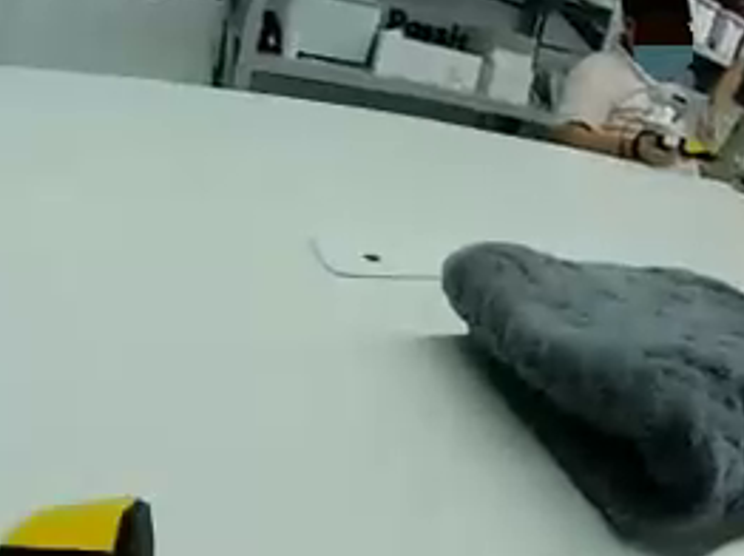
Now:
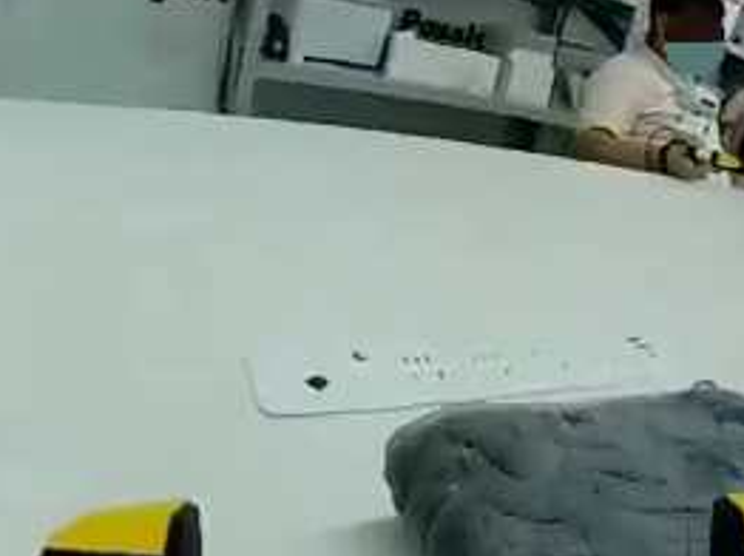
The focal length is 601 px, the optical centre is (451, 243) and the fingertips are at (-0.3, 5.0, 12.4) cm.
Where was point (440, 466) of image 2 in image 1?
[484, 266]
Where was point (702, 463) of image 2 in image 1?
[668, 298]
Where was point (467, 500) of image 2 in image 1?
[505, 283]
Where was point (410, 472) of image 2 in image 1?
[462, 271]
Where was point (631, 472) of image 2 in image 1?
[617, 294]
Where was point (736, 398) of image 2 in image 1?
[694, 275]
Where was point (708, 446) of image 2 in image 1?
[671, 292]
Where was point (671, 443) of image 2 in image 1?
[644, 287]
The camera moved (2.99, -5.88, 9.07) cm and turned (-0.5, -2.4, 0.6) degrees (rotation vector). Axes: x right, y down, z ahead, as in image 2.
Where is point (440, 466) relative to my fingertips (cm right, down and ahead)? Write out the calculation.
In image 1: (484, 266)
Lens distortion: small
With the camera's turn undone = (484, 266) rotated by (0.5, 2.4, -0.6) degrees = (510, 260)
Disparity in y = 260 - 466 = -206 px
Pixels from centre = 260 - 243 = 17 px
Depth = (focal length * move down - pixels from centre * move ahead) / disparity = (601 * (-5.88) - 17 * 9.07) / (-206) = (-3533.88 - 154.19) / (-206) = -3688.07 / (-206) = 17.9 cm
Right of the camera: about -0.4 cm
Down from the camera: about 7.0 cm
From the fingertips = (right, down, depth) - fingertips = (-0.4, 7.0, 17.9) - (-0.3, 5.0, 12.4) = (-0.1, 2.0, 5.5) cm
Is that point where the fingertips would close? no
